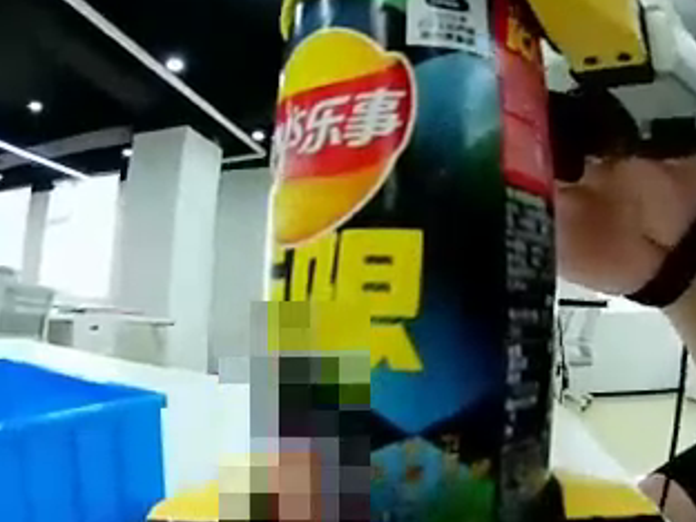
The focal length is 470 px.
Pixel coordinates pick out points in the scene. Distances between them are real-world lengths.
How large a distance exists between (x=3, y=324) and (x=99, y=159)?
12.319 ft

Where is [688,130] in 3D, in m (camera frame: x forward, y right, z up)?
(0.126, 0.116, 0.045)

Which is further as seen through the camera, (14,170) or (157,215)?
(14,170)

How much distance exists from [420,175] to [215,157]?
5213 millimetres

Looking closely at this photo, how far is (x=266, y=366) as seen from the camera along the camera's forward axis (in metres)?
0.07

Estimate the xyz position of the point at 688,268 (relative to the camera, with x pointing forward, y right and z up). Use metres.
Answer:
(0.183, 0.162, -0.004)

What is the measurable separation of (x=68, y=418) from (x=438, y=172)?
7.34 inches

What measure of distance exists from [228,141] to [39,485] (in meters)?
5.28

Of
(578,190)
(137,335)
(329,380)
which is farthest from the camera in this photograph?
(137,335)

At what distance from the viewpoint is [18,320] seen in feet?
7.17

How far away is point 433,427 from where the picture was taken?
6.8 centimetres

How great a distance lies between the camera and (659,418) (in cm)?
288.3

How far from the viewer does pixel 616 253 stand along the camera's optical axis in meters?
0.19

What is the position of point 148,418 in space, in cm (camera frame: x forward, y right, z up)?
(23.3, -11.2, -8.6)

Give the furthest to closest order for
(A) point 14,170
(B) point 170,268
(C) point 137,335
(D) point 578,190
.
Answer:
(A) point 14,170 → (B) point 170,268 → (C) point 137,335 → (D) point 578,190

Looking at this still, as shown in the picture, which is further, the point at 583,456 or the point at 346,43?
the point at 583,456

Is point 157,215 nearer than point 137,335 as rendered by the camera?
No

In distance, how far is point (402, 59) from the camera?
0.251 feet

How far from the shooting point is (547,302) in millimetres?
80

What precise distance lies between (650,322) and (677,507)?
398.9cm

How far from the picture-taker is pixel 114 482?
20.0 cm

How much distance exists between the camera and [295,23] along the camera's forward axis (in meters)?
0.09

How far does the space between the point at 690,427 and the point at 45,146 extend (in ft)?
23.80
